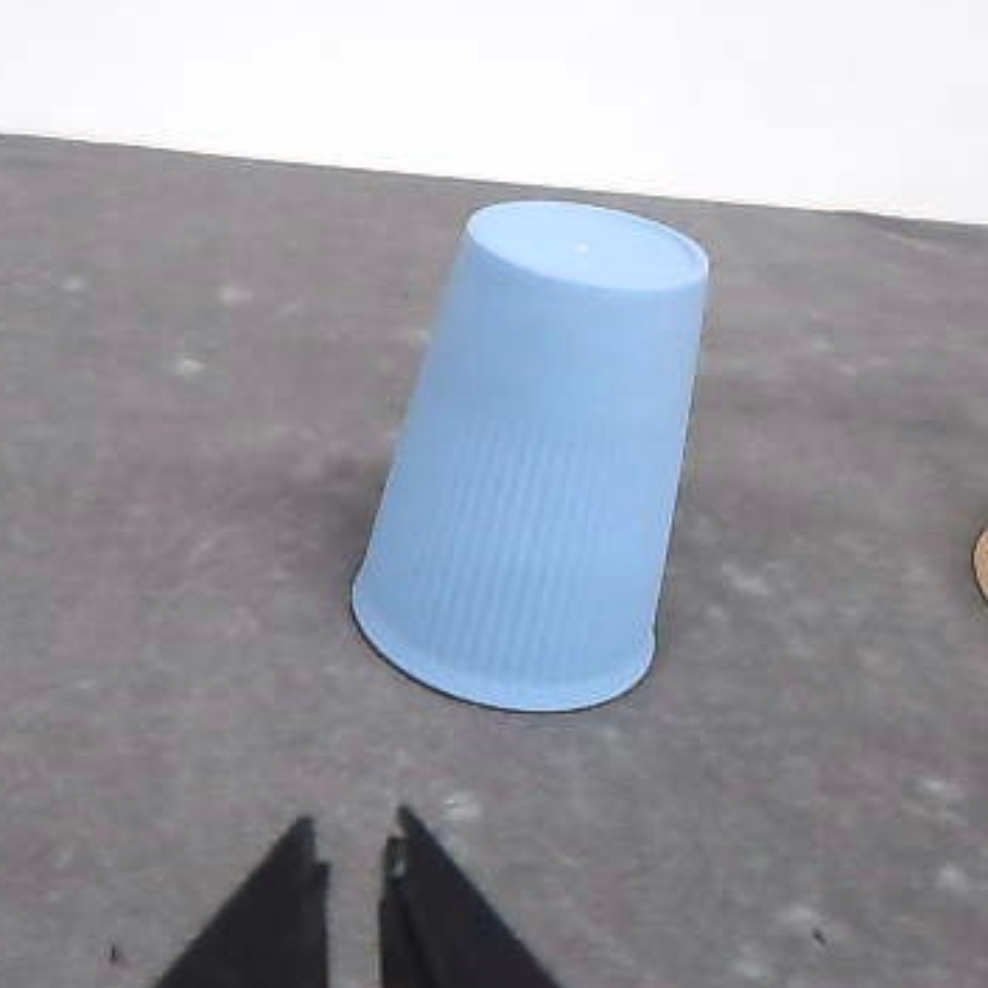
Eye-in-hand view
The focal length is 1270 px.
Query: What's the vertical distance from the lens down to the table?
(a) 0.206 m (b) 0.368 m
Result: (a)
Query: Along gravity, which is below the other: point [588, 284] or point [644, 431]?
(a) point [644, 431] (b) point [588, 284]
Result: (a)
